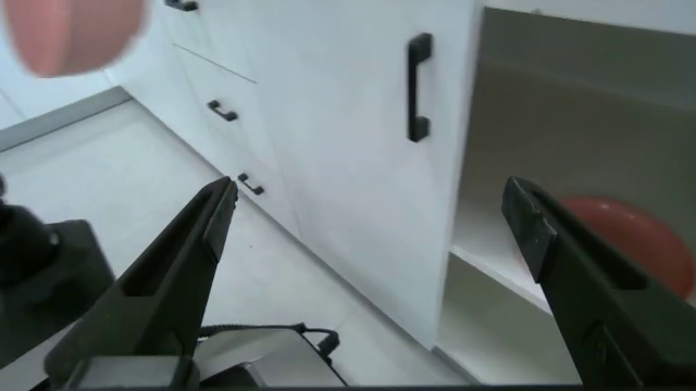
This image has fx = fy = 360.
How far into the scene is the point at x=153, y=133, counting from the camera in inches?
64.0 inches

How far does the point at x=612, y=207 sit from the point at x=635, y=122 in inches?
9.3 inches

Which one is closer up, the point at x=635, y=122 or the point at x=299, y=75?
The point at x=299, y=75

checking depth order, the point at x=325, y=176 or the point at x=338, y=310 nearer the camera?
The point at x=325, y=176

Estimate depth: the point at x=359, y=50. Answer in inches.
13.6 inches

